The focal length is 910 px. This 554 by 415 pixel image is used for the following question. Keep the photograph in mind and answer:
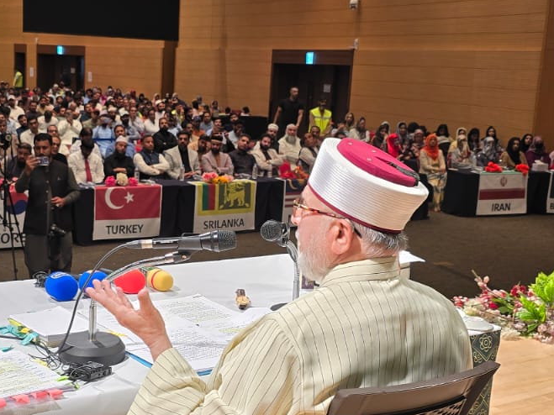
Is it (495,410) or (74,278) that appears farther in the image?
(495,410)

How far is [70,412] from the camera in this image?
2.19 metres

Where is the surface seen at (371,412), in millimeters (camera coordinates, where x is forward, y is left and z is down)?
(1707, -174, 381)

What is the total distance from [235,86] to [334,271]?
21142mm

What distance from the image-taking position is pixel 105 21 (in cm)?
1628

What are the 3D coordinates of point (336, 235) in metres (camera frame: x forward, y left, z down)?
(1.96, -0.12, 0.06)

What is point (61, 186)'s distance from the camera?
7.58m

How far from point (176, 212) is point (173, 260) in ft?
25.9

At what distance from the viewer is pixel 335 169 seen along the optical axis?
6.38 ft

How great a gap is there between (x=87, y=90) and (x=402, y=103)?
10001 millimetres

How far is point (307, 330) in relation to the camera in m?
1.80

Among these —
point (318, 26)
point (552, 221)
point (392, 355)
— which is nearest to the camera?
point (392, 355)

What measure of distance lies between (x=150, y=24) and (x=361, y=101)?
479 centimetres

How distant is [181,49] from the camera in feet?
81.7

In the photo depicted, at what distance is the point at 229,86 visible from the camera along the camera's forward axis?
23058 mm

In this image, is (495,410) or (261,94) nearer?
(495,410)

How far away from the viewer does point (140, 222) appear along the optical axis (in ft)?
33.3

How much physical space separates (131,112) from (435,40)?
6.17 meters

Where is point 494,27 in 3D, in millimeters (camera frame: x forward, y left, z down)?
(16061, -3612, -3019)

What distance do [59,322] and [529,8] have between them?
1402 centimetres

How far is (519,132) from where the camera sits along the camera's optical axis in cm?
1579

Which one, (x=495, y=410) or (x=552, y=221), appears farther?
(x=552, y=221)

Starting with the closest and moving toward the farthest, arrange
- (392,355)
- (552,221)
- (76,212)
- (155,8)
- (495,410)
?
(392,355) → (495,410) → (76,212) → (552,221) → (155,8)
